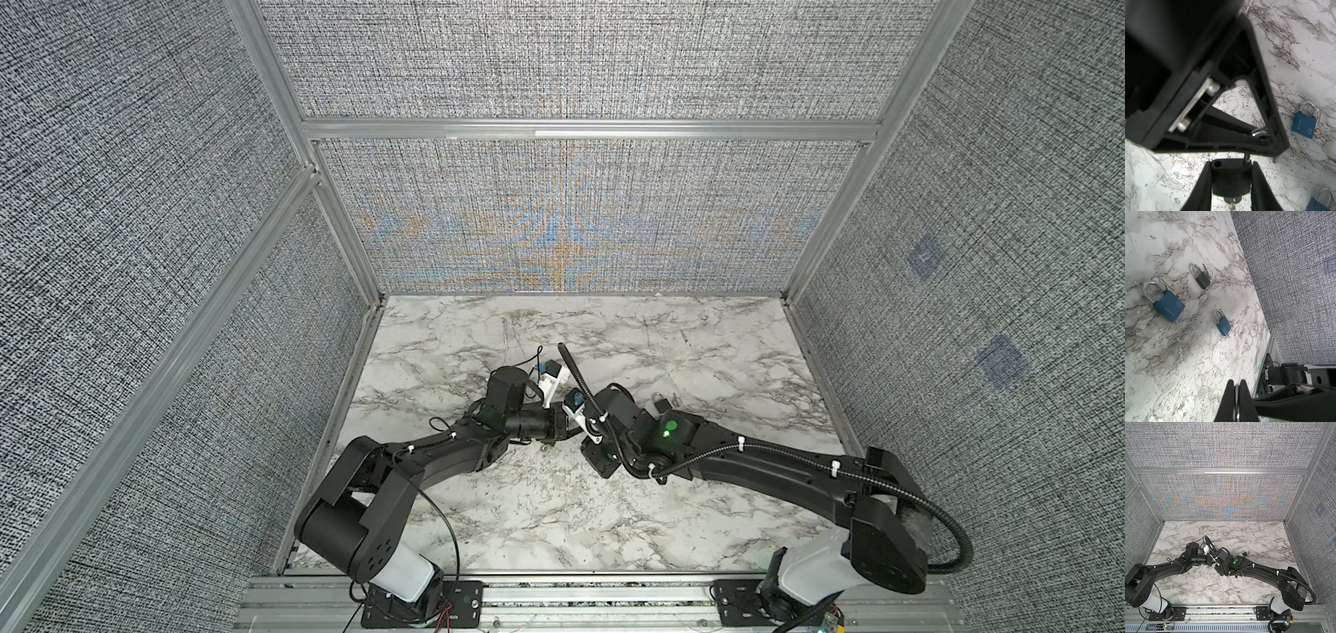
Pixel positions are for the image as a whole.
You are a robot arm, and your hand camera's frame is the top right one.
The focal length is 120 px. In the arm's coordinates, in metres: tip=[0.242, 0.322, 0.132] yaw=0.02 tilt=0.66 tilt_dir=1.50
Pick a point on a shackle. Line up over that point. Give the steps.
Shackle: at (1258, 133)
Going straight down, the gripper lands at: (1232, 168)
Error right in the picture: about 0.018 m
Error up in the picture: about 0.027 m
Picture right, in the arm's axes = (cos(yaw), sin(yaw)) = (cos(0.02), sin(0.02)) = (1.000, 0.020)
Picture up, in the arm's axes = (-sin(yaw), cos(yaw)) = (-0.020, 1.000)
Move = error right * picture right + error up * picture up = 0.018 * (1.000, 0.020) + 0.027 * (-0.020, 1.000) = (0.017, 0.027) m
Target = tip + move = (0.242, 0.322) + (0.017, 0.027) = (0.259, 0.349) m
Length of the move = sqrt(0.017^2 + 0.027^2) = 0.032 m
Lined up to begin with (within 0.02 m)? 0.032 >= 0.02, so no
